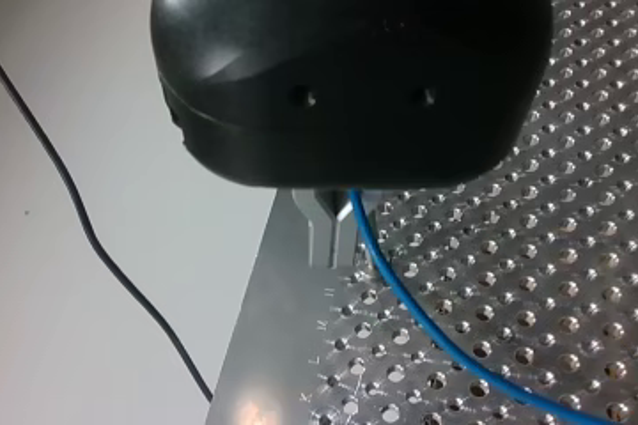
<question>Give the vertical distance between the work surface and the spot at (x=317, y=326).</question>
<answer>0.000 m</answer>
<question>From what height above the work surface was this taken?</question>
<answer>0.277 m</answer>
